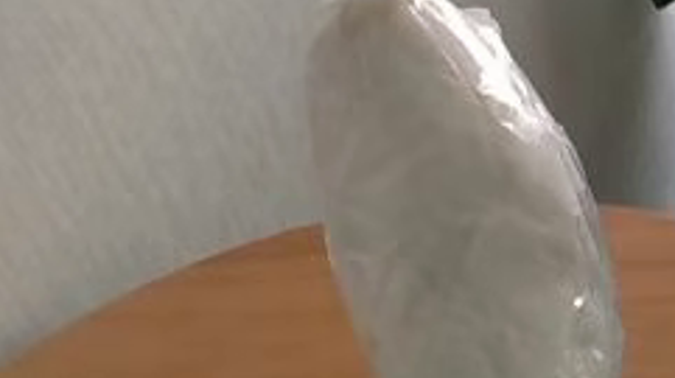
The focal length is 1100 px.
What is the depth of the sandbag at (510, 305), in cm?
15.7
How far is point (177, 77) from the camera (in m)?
0.74
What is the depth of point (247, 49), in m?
0.79
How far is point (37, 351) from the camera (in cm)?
60.9
